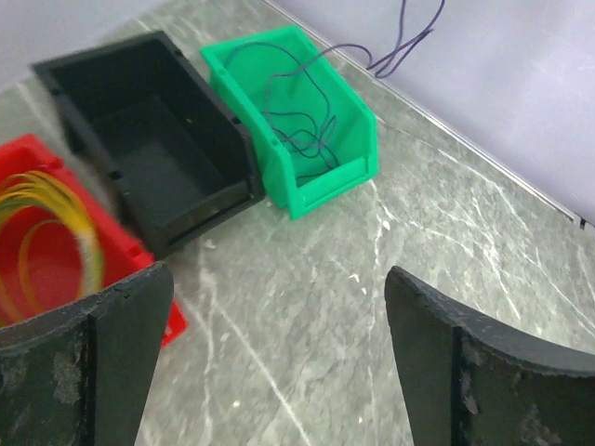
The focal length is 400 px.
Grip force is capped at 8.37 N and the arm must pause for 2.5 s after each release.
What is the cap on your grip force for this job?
8.37 N
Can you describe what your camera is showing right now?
Two dark gripper fingers reach over a grey marbled surface with a red, a black and a green bin on it, with yellow strands in the red one and thin purple-grey strands in and above the green one.
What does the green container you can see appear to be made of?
It appears to be made of plastic.
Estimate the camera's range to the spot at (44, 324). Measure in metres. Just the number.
0.087
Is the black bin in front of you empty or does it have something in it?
It looks empty
